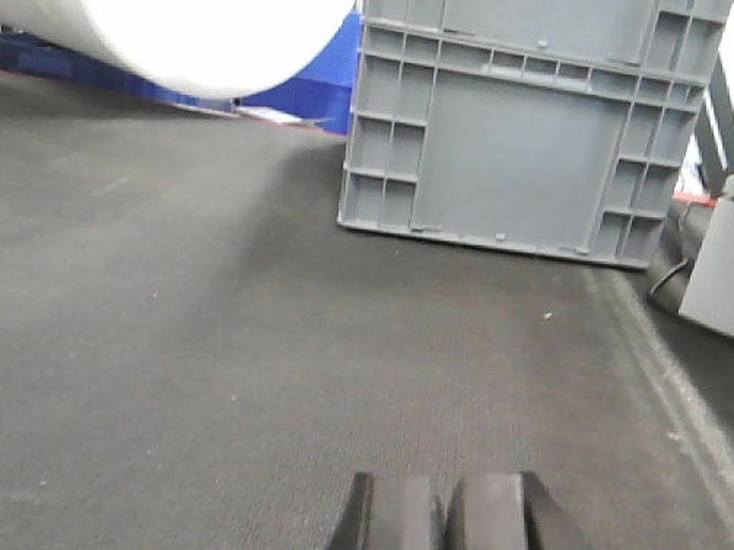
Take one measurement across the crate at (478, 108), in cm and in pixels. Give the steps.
Real size ≈ 40.6 cm
Edge pixels: (353, 92), (690, 135)
Apparent size = √((690 − 353)² + (135 − 92)²) = 340 px
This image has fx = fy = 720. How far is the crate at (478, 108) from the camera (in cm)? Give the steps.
Distance from the camera = focal length × real size / apparent size = 720 × 40.6 / 340 = 86.0 cm
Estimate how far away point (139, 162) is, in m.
1.019
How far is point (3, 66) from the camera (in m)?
1.502
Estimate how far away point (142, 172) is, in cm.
97.6
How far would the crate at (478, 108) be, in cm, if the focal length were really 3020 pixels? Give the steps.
Distance from the camera = focal length × real size / apparent size = 3020 × 40.6 / 340 = 360.6 cm
